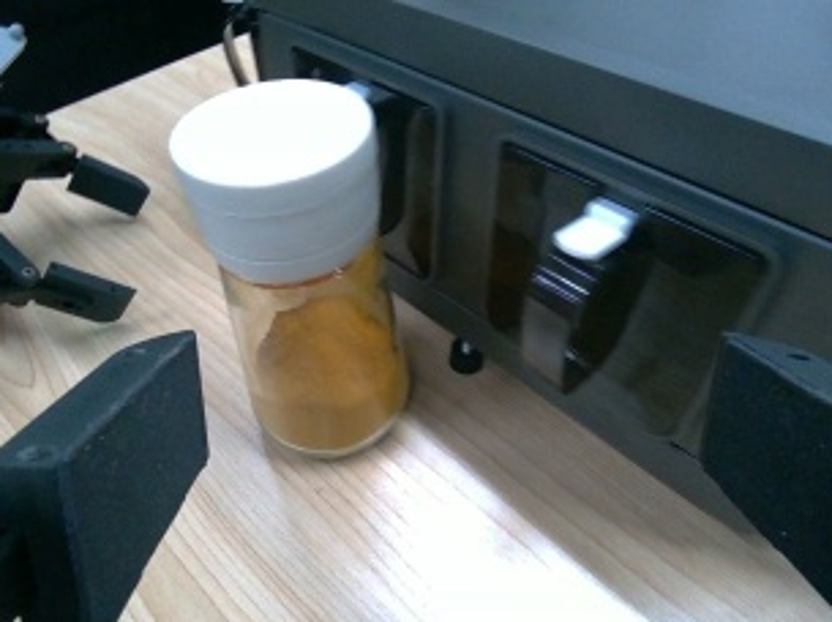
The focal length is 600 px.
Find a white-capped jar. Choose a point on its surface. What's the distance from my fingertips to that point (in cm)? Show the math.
Where the fingertips would meet: at (446, 362), depth ≈ 11.2 cm
White-capped jar: at (274, 145), depth ≈ 16.8 cm
Forward = object depth − fingertip depth = 16.8 − 11.2 = 5.6 cm
Right of the fingertips ≈ -4.4 cm
Down from the fingertips ≈ -5.8 cm
Straight-line distance = √(forward² + right² + down²) = √(5.6² + (-4.4)² + (-5.8)²) = 9.2 cm
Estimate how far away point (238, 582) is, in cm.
20.3
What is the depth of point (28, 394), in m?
0.27
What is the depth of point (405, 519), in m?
0.22
